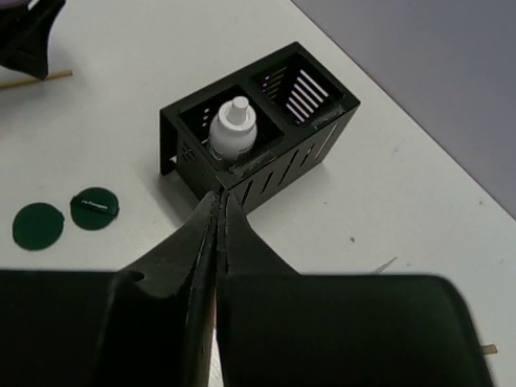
Distance between the stick at x=16, y=83 and the black slotted organizer at x=309, y=95 please
Reply in plain English.
Answer:
The vector from the stick at x=16, y=83 to the black slotted organizer at x=309, y=95 has a length of 384 mm.
Estimate the white bottle's real width, not how big it looks in the image. Reply in plain English.
Answer:
The real width of the white bottle is roughly 43 mm.
i need the depth for the white bottle
Reply in plain English.
Answer:
The range from the camera to the white bottle is 372 mm.
